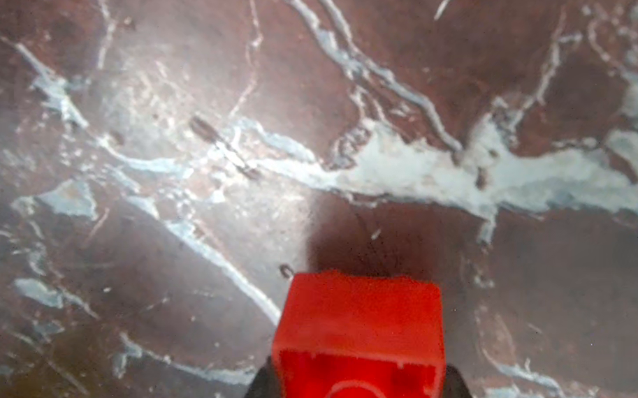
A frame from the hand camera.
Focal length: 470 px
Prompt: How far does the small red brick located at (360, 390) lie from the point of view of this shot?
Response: About 99 mm

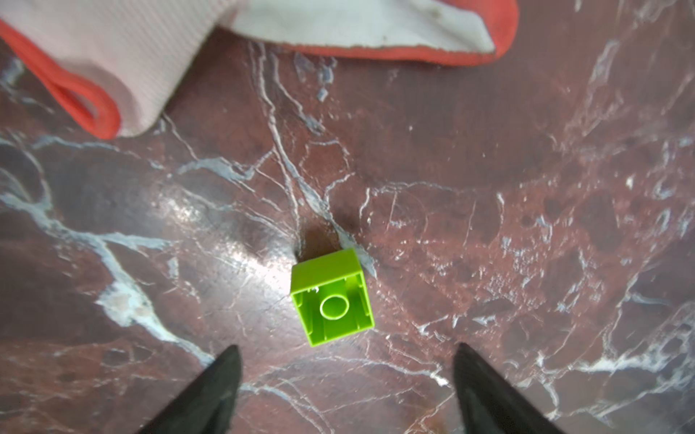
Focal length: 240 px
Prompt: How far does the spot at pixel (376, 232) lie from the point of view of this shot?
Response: About 125 mm

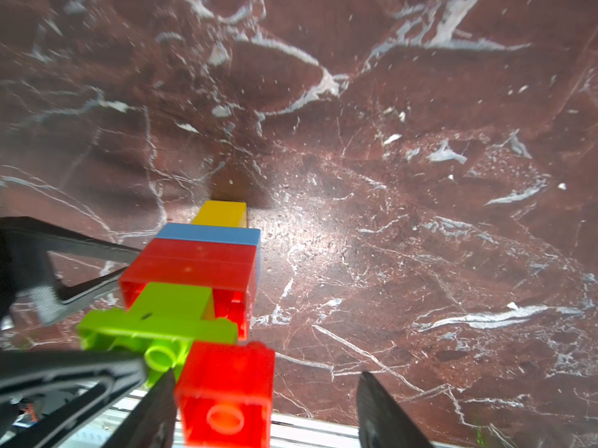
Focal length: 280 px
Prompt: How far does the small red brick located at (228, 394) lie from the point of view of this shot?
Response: About 90 mm

